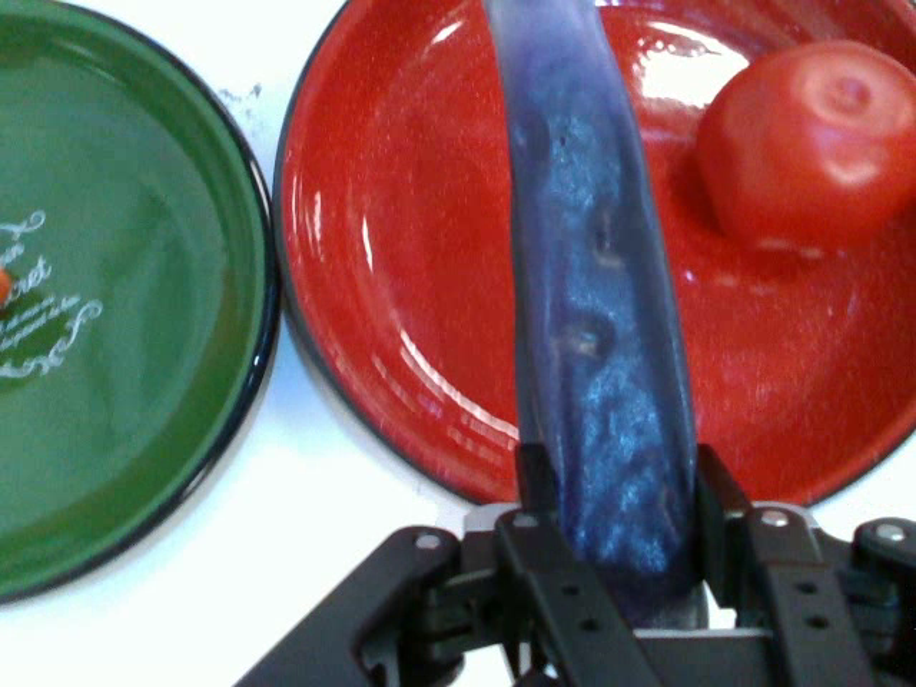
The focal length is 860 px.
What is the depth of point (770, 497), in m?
0.283
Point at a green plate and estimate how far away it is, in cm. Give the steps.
Location: (129, 328)
Edges: (139, 35), (139, 537)
Span in the image = 537 - 35 = 502 px
Actual span ~ 18.3 cm
Depth = focal length * actual span / span in the image = 860 * 18.3 / 502 = 31.4 cm
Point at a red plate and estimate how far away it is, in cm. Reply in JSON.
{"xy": [387, 272], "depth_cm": 32.9}
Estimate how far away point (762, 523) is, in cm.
13.4
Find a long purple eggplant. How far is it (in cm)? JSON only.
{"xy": [596, 302], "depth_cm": 16.9}
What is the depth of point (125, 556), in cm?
31.5
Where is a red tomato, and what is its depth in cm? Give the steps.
Location: (819, 139)
Edges: (804, 45), (804, 252)
Span in the image = 252 - 45 = 207 px
Actual span ~ 6.9 cm
Depth = focal length * actual span / span in the image = 860 * 6.9 / 207 = 28.7 cm
